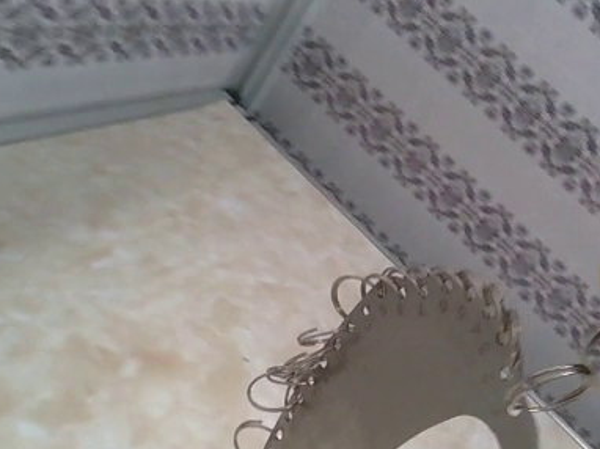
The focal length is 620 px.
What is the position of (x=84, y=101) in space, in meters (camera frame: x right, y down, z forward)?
(-0.208, -0.118, 0.625)

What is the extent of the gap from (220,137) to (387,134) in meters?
0.208

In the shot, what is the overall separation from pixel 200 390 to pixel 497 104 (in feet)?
1.513

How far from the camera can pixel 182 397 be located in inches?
17.12

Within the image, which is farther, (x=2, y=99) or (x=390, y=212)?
(x=390, y=212)

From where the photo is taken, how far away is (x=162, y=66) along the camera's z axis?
2.285 ft

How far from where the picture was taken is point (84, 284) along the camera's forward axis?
1.515 ft

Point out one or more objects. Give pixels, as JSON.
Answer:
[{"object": "keyring", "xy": [384, 372]}]

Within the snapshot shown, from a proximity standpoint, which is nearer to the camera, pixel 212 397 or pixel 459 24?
pixel 212 397

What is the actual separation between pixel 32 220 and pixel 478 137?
480mm

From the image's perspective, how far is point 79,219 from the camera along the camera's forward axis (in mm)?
505

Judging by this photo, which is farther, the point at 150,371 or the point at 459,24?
the point at 459,24

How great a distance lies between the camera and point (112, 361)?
1.401 feet

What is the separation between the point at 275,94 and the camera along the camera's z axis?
840mm

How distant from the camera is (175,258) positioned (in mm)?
531

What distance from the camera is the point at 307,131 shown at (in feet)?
2.721

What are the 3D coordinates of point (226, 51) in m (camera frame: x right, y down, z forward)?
(-0.087, -0.208, 0.777)

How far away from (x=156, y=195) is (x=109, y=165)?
0.158ft
